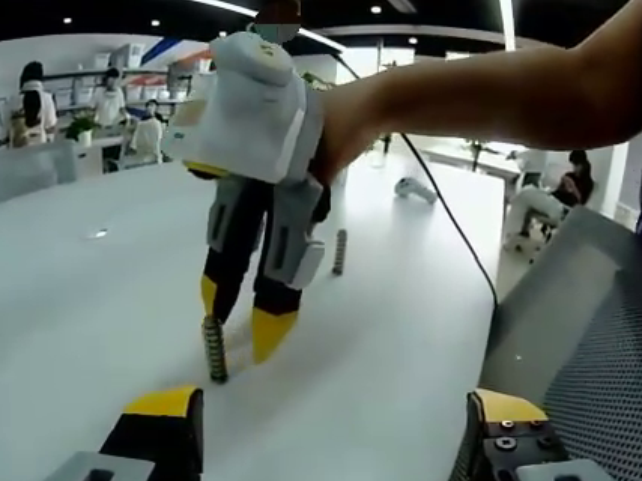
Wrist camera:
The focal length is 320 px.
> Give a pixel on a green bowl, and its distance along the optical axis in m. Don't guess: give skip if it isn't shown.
skip
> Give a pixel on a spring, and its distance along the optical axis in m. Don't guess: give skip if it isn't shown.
(x=214, y=347), 0.217 m
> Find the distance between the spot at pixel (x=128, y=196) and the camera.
About 0.712 m
